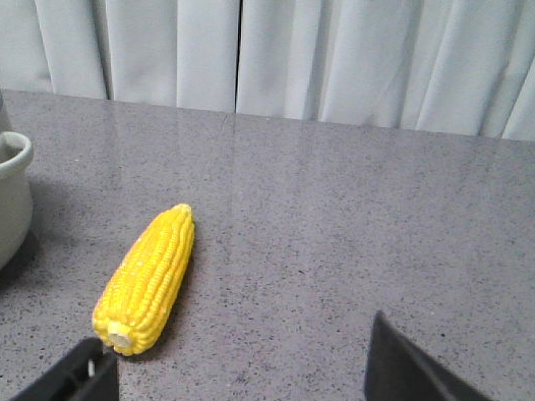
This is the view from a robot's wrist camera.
If you covered the right half of this photo with your hand, would most of the corn still be visible? Answer: yes
Taking x to grow rightward, would the offset dx = x_object - x_centre for the corn be positive or negative? Answer: negative
